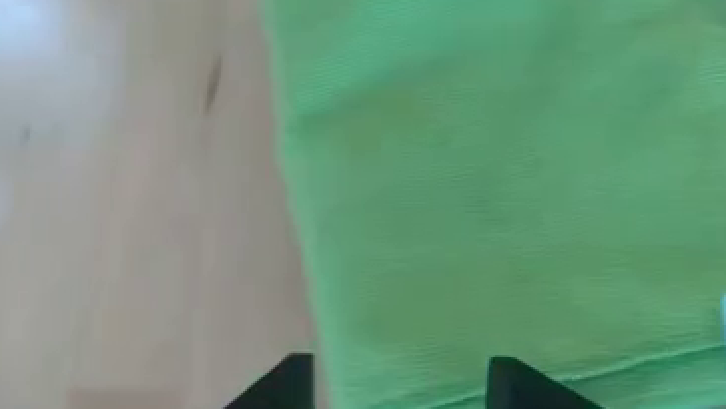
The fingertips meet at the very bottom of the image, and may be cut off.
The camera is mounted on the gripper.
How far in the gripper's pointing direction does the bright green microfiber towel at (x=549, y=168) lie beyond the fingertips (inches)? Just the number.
4.4
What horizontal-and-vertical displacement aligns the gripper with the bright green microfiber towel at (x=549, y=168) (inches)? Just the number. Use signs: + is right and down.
(2.1, -0.7)
